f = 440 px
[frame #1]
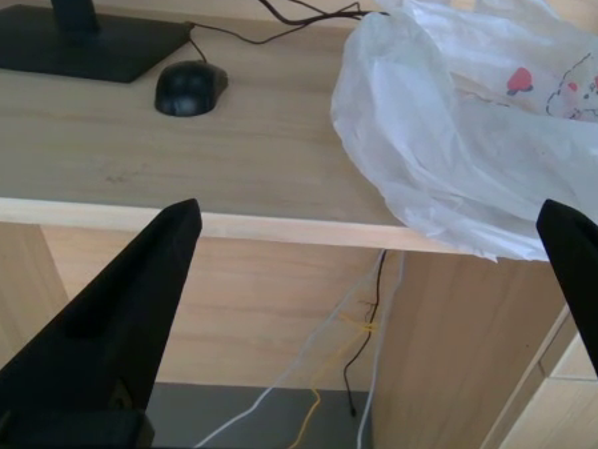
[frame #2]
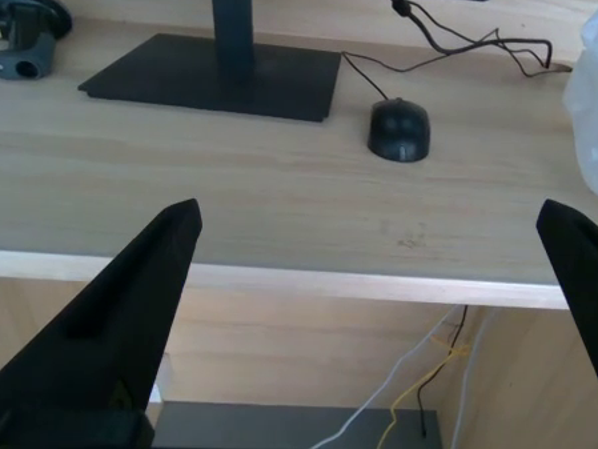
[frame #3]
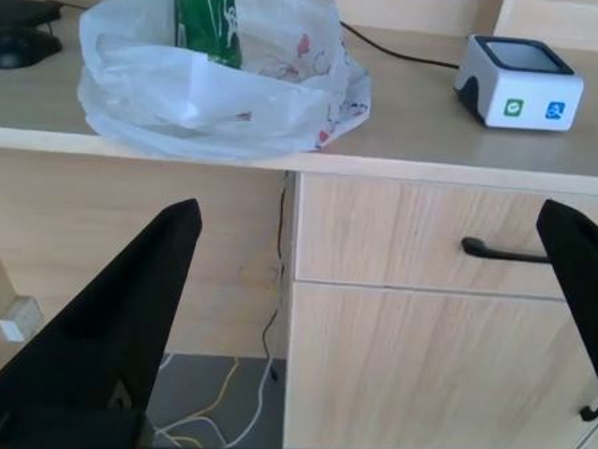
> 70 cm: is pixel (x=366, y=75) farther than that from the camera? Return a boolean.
false
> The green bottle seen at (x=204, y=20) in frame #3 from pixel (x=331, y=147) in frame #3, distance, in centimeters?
18.1 cm
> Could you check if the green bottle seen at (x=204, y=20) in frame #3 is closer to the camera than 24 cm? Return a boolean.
false
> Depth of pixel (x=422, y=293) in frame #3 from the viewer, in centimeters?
42.4 cm
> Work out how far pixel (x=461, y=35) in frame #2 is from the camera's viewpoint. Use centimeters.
60.9 cm
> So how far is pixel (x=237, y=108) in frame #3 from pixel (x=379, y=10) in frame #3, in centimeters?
58.7 cm
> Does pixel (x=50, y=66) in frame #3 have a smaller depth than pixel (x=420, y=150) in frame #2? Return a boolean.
false
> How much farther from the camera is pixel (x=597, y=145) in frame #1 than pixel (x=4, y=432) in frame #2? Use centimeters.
9.5 cm
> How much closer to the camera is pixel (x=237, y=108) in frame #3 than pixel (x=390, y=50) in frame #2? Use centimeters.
34.7 cm
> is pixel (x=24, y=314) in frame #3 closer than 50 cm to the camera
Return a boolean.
false
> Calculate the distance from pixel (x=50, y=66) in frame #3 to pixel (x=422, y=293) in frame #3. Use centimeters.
46.2 cm
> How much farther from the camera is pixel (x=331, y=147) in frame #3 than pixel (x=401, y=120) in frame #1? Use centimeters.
10.8 cm
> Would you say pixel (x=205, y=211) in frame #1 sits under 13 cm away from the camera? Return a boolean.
false
